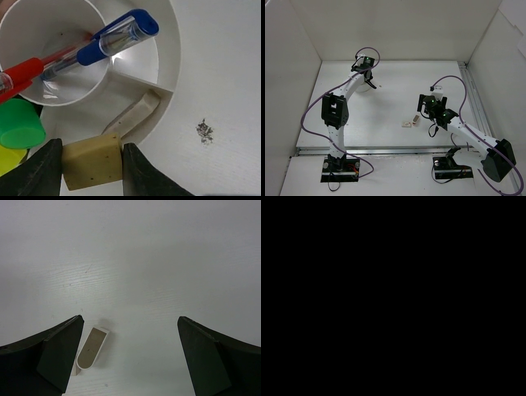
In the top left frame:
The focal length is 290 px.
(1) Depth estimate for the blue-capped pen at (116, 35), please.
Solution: 12.9cm
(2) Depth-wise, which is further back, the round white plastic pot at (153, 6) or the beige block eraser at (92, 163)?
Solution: the round white plastic pot
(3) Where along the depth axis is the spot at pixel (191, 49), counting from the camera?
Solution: 27.4cm
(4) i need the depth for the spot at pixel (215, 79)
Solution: 27.6cm
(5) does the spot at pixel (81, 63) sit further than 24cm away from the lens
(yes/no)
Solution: no
